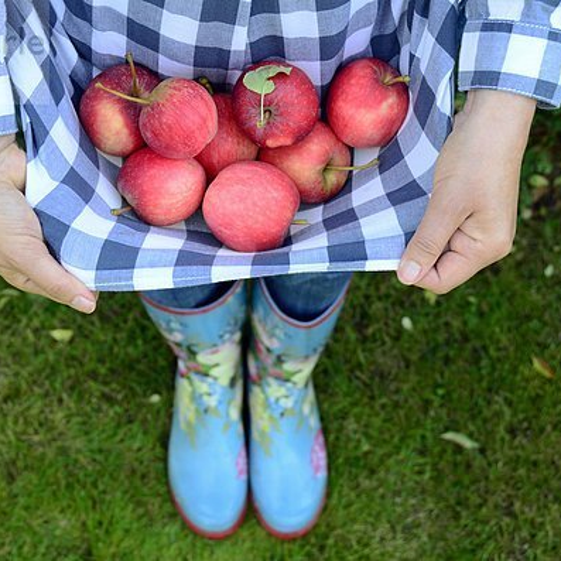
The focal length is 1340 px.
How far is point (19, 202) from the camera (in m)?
1.312
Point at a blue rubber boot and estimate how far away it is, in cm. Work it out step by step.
Location: (287, 417)
Endpoints: (262, 281), (287, 539)
Size in pixels = √((287 − 262)² + (539 − 281)²) = 259 px
True size ≈ 34.0 cm
Depth = focal length × true size / size in pixels = 1340 × 34.0 / 259 = 175.9 cm
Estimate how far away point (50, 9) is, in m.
1.377
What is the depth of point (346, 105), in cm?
142.7
